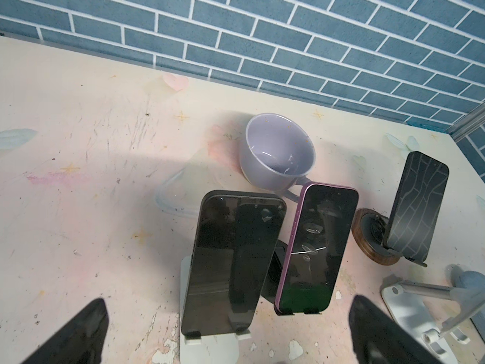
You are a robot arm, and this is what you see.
Does a tool sliding straight from the purple-rimmed phone at (317, 248) to the black slab phone at (234, 259) move toward the image's left edge?
[A] yes [B] no
[A]
Ranked by vertical place in the image, with rank 1 nearest the top edge, which of the purple-rimmed phone at (317, 248) or the lilac ceramic mug has the lower-numbered rank?
[A] the purple-rimmed phone [B] the lilac ceramic mug
[B]
Dragging a cursor across the photo from the right edge to the left edge, which would it pass first, the black slab phone at (234, 259) or the purple-rimmed phone at (317, 248)?
[A] the purple-rimmed phone [B] the black slab phone
[A]
Would an on-camera flash light the black slab phone at (234, 259) more strongly than the lilac ceramic mug?
[A] yes [B] no
[A]
